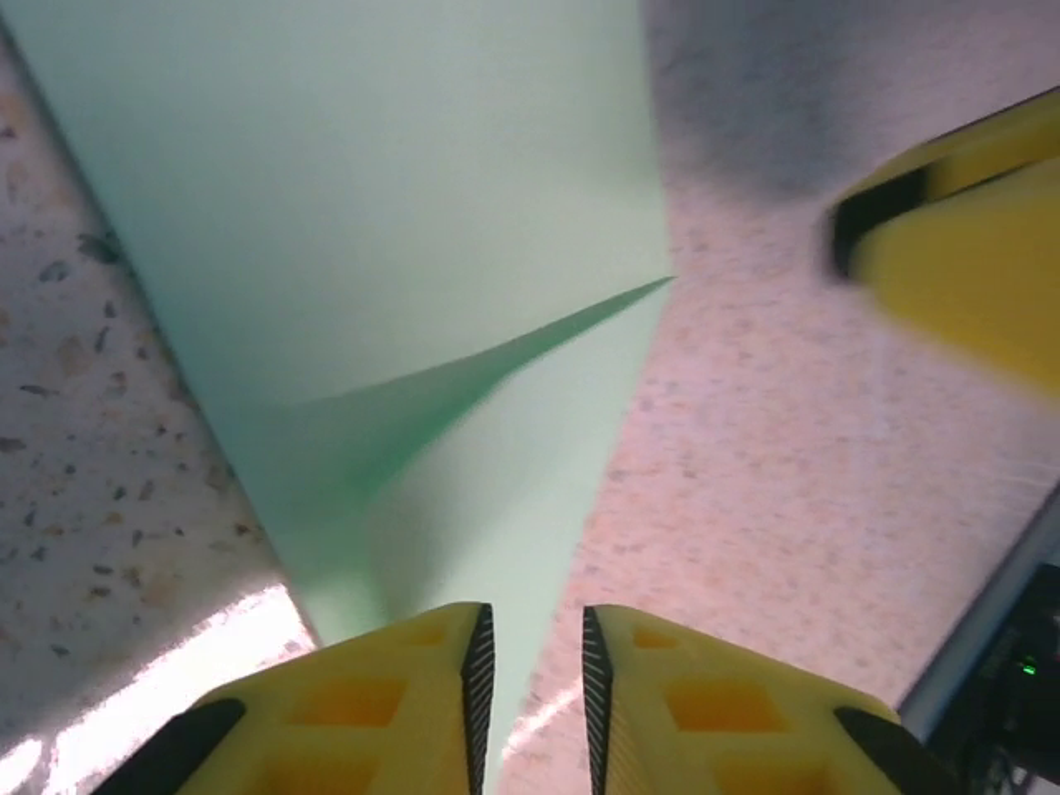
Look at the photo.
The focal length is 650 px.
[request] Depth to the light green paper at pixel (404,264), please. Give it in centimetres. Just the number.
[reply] 11.5
